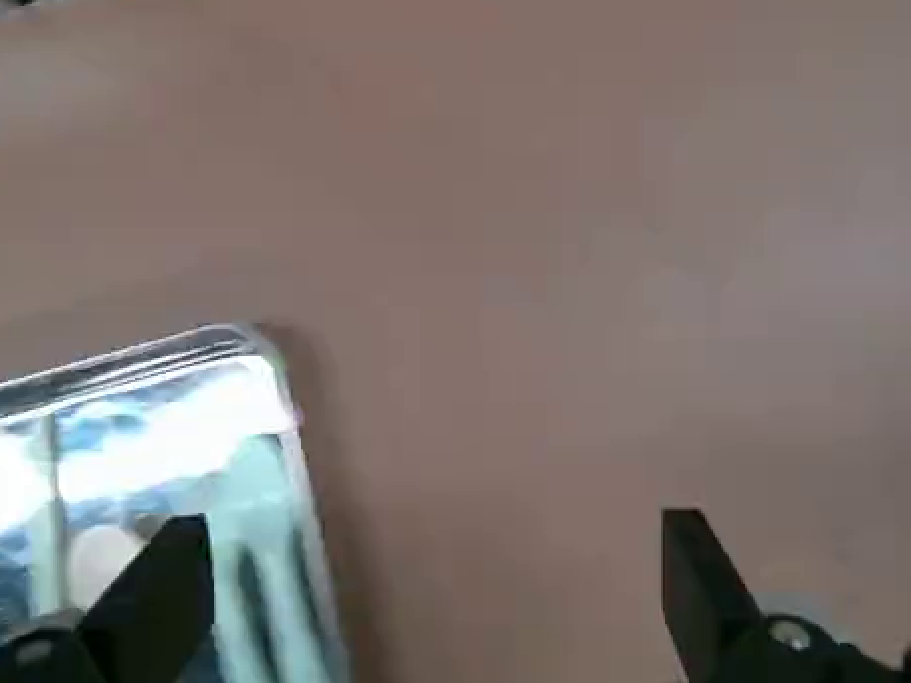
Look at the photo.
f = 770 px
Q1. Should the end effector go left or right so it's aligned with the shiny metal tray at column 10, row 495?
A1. From what I can see, left.

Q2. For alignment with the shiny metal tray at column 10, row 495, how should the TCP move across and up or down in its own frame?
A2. The gripper should go 21.9 cm left and 8.8 cm down.

